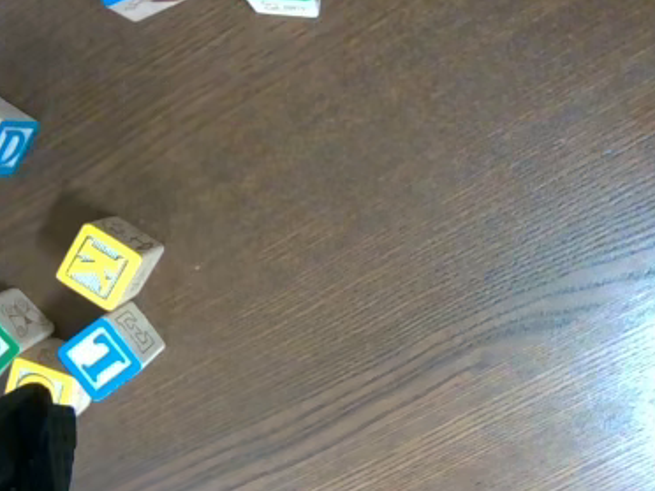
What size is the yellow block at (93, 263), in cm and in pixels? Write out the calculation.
True size ≈ 3.0 cm
Endpoints: (70, 250), (128, 284)
Size in pixels = √((128 − 70)² + (284 − 250)²) = 67 px
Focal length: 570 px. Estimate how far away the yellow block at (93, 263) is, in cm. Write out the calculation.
Depth = focal length × true size ÷ size in pixels = 570 × 3.0 ÷ 67 = 25.5 cm
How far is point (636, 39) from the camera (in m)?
0.26
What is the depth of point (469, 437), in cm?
28.8
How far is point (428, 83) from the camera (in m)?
0.27
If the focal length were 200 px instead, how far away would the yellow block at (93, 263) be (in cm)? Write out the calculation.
Depth = focal length × true size ÷ size in pixels = 200 × 3.0 ÷ 67 = 9.0 cm
